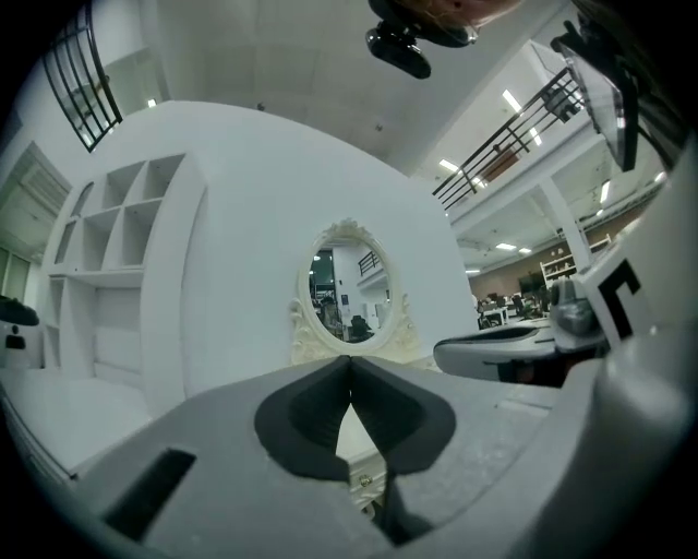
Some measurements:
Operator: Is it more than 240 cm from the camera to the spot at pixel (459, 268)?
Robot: No.
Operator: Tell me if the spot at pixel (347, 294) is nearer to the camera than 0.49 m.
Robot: No.
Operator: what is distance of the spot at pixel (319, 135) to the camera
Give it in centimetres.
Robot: 111.9 cm.
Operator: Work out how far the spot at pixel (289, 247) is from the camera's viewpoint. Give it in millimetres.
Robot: 792 mm.
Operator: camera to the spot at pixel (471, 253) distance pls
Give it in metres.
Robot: 4.137 m.
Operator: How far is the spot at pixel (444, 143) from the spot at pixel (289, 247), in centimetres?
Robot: 514.4 cm.
